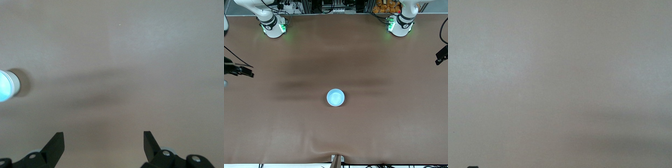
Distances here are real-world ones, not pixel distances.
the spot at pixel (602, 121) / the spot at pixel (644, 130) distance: 5 inches
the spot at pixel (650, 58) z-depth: 25 inches
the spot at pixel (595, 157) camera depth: 24 inches
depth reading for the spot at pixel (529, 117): 24 inches
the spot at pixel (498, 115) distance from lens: 24 inches
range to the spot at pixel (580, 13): 24 inches
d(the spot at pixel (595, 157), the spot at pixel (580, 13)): 17 inches
